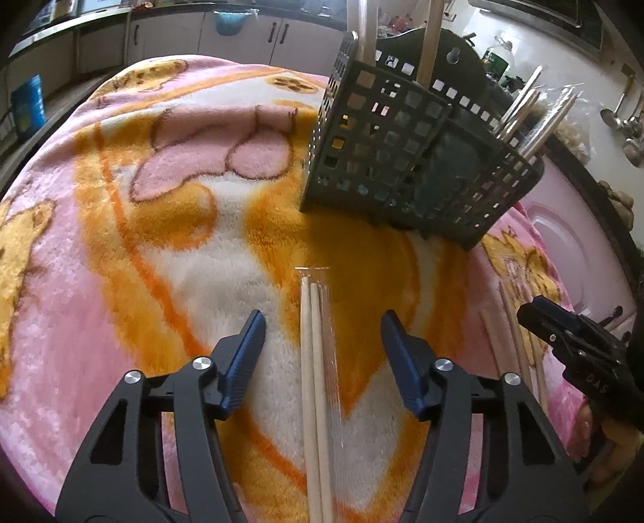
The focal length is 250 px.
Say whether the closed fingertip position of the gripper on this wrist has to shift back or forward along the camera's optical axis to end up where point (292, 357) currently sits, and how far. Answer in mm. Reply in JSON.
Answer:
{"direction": "back", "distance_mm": 18}

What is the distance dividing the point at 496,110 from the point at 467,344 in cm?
21.1

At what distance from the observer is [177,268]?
117 mm

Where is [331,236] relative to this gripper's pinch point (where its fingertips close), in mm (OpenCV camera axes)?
(6, -48, 34)

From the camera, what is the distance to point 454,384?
63 mm

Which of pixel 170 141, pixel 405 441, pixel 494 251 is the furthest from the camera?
pixel 494 251

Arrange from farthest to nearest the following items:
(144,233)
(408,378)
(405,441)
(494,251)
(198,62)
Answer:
(198,62)
(494,251)
(144,233)
(405,441)
(408,378)

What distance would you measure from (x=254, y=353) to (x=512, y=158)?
0.205 m

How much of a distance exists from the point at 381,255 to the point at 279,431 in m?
0.127

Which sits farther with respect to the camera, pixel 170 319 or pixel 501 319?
pixel 501 319

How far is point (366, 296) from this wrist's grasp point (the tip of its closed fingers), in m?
0.033

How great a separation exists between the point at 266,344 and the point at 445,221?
169 millimetres

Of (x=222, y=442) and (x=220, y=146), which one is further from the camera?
(x=220, y=146)

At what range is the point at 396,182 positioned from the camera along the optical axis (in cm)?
15.9

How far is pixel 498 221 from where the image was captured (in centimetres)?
29.0

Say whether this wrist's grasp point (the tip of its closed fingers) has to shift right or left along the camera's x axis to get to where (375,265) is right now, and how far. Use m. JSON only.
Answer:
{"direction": "right", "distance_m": 0.036}

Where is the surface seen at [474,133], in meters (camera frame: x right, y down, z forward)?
(0.098, -0.079, 0.122)

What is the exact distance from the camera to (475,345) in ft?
0.493

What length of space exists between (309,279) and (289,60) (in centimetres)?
142.1

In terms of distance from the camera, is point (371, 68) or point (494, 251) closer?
point (371, 68)

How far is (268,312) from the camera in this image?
0.122 m

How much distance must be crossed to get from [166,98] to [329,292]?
0.306 m

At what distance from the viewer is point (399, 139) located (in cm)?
13.2

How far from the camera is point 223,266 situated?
12.8 centimetres

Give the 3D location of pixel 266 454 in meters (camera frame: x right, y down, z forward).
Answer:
(-0.024, 0.086, 0.081)

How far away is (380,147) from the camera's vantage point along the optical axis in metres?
0.137

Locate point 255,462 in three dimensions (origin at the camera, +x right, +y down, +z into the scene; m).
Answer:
(-0.029, 0.089, 0.077)
